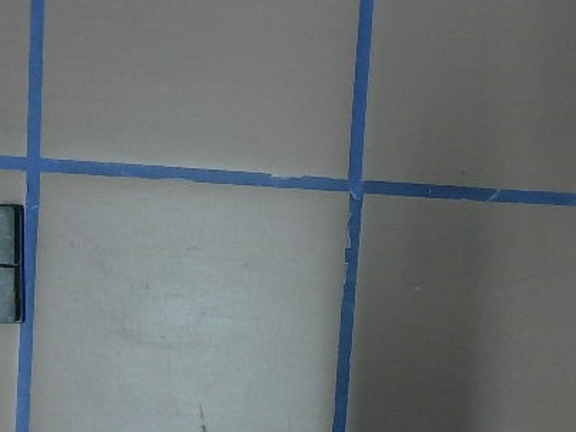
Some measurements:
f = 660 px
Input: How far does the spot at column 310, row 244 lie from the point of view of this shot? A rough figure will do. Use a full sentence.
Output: The spot at column 310, row 244 sits 0.49 m from the camera.
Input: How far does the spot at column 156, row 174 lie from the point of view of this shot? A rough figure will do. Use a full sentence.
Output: The spot at column 156, row 174 sits 0.50 m from the camera.
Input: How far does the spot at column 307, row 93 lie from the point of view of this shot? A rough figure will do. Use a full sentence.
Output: The spot at column 307, row 93 sits 0.49 m from the camera.
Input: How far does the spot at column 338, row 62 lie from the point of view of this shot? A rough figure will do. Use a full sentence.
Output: The spot at column 338, row 62 sits 0.49 m from the camera.
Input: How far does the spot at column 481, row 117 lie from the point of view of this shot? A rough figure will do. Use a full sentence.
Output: The spot at column 481, row 117 sits 0.48 m from the camera.
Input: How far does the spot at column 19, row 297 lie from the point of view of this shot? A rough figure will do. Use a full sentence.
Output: The spot at column 19, row 297 sits 0.50 m from the camera.
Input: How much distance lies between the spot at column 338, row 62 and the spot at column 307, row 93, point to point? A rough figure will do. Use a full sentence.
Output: As the crow flies, the spot at column 338, row 62 to the spot at column 307, row 93 is 0.03 m.
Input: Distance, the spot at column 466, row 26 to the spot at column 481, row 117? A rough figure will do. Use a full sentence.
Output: distance from the spot at column 466, row 26 to the spot at column 481, row 117 is roughly 0.07 m
